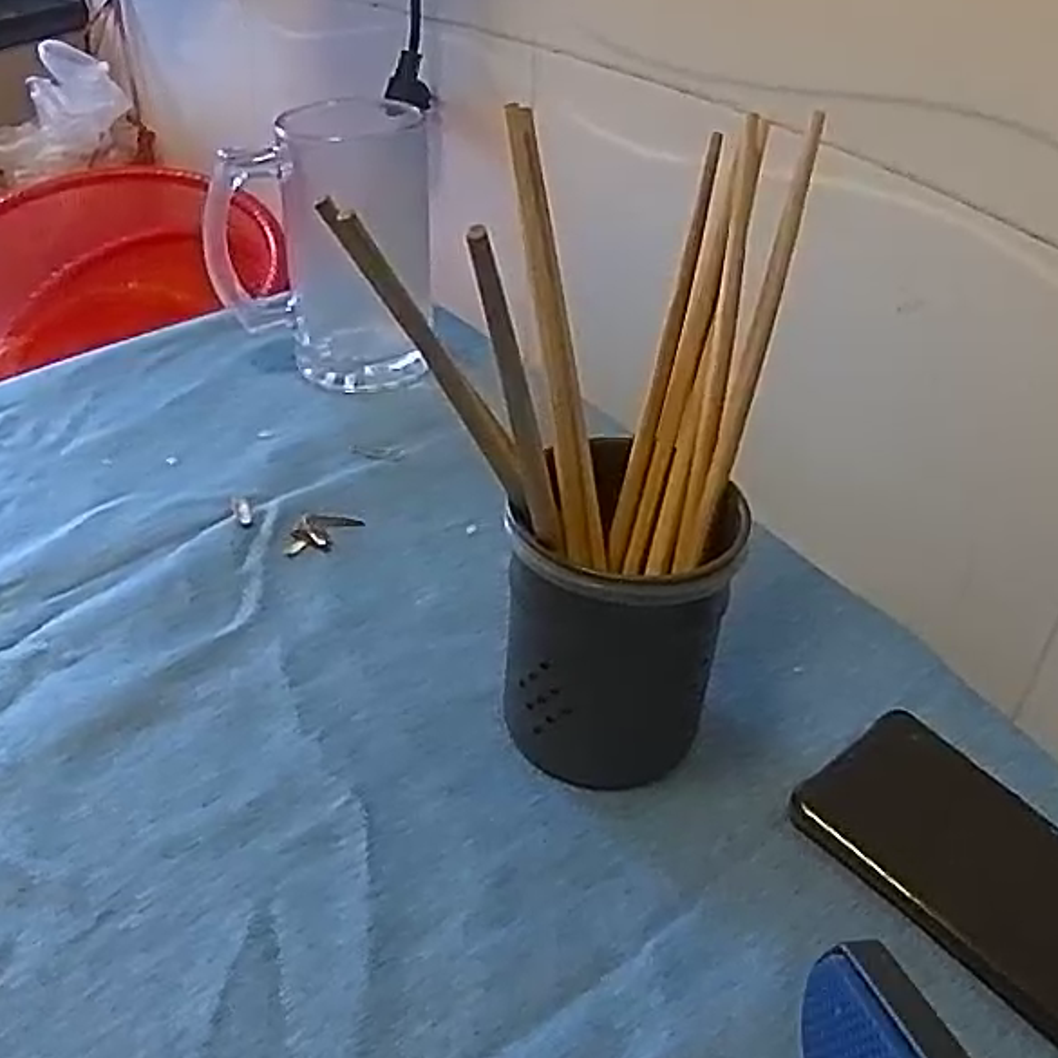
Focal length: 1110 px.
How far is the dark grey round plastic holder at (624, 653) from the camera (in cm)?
37.5
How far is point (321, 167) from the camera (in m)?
0.529
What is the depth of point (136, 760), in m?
0.413
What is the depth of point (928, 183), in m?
0.467
